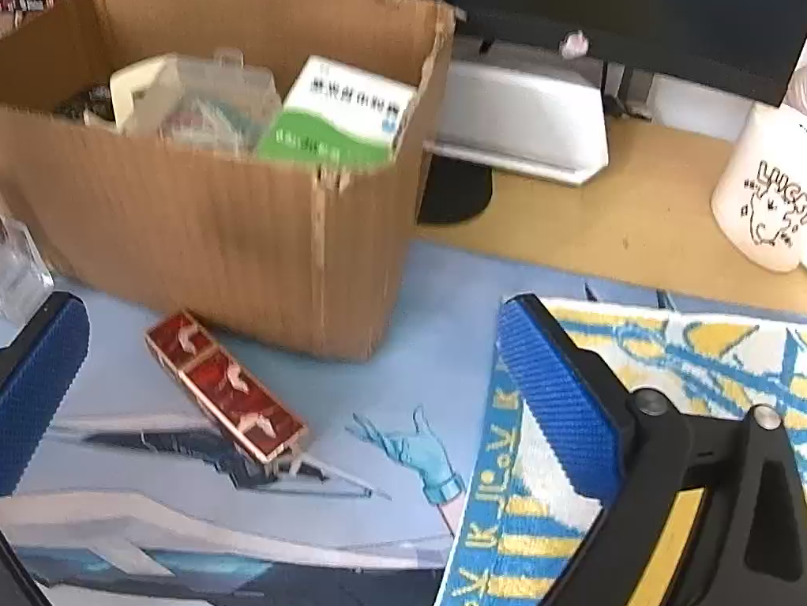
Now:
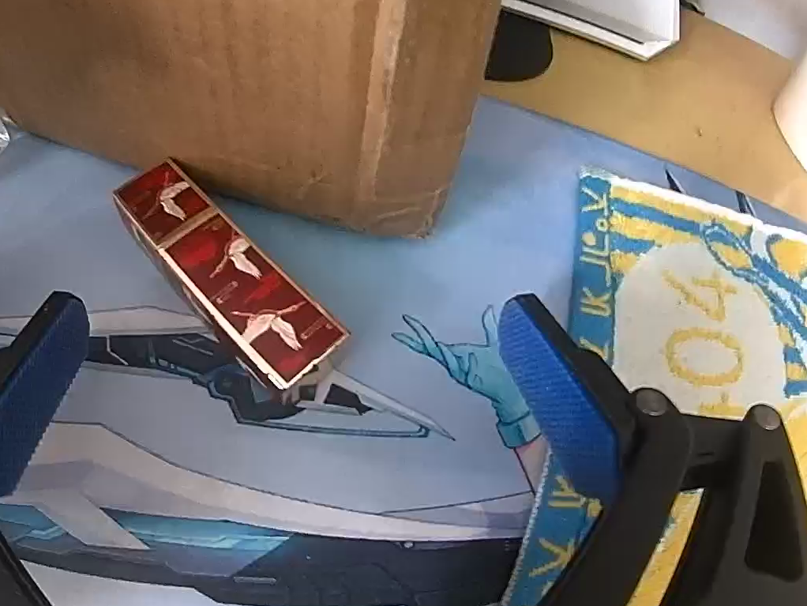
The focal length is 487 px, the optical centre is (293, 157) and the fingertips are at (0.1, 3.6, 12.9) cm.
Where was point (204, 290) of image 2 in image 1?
[210, 398]
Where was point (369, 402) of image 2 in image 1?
[328, 473]
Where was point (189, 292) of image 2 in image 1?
[199, 401]
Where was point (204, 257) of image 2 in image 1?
[211, 379]
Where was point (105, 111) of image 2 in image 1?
[132, 270]
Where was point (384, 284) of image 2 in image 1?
[338, 393]
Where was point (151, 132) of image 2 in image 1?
[169, 290]
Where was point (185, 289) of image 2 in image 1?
[197, 399]
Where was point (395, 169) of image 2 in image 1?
[336, 318]
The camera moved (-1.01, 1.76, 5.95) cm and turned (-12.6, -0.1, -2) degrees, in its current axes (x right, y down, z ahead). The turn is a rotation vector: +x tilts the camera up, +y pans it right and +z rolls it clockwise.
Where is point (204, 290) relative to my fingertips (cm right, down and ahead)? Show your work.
Same point in image 1: (210, 398)
Lens distortion: too large to triangulate
Estimated depth ~ 11.3 cm
Right of the camera = (x - centre x) * depth / focal length = (204 - 293) * 11.3 / 487 = -2.1 cm
Down from the camera = (y - centre y) * depth / focal length = (290 - 157) * 11.3 / 487 = 3.1 cm
From the fingertips = (right, down, depth) - fingertips = (-2.1, 3.1, 11.3) - (0.1, 3.6, 12.9) = (-2.2, -0.5, -1.6) cm
Between the fingers? maybe
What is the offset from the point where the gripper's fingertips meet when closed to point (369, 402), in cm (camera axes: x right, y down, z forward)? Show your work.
Same point in image 1: (328, 473)
Lens distortion: too large to triangulate
Estimated depth ~ 11.4 cm
Right of the camera ~ 2.0 cm
Down from the camera ~ 6.4 cm
From the fingertips = (right, down, depth) - fingertips = (2.0, 6.4, 11.4) - (0.1, 3.6, 12.9) = (1.9, 2.8, -1.5) cm
Between the fingers? no
